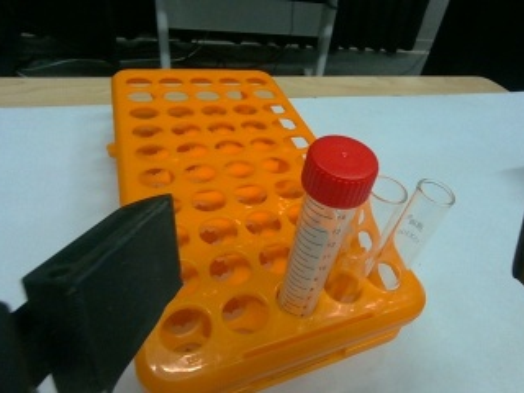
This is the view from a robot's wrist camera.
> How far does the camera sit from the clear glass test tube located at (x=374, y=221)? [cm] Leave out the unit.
13
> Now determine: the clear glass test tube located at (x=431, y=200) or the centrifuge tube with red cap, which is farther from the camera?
clear glass test tube
